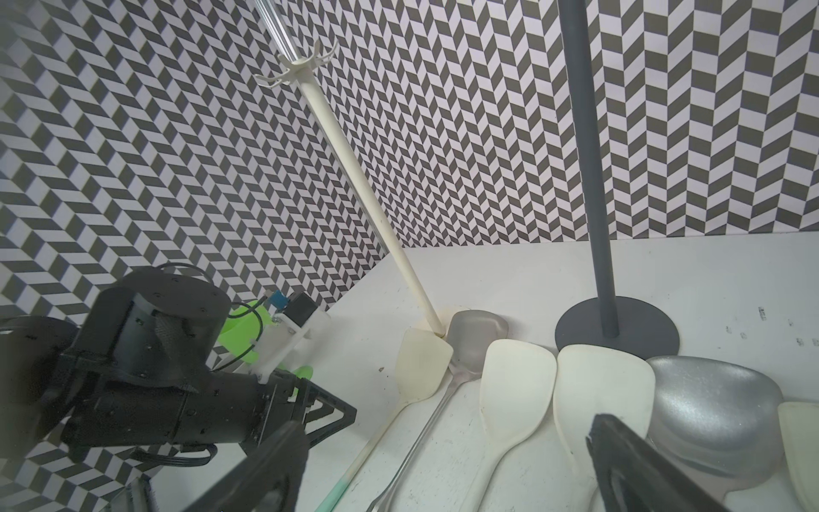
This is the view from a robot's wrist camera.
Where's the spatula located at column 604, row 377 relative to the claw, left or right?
right

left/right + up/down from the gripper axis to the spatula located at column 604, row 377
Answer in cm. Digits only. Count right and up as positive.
[17.5, -13.4]

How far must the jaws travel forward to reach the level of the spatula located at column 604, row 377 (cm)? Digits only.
14.9

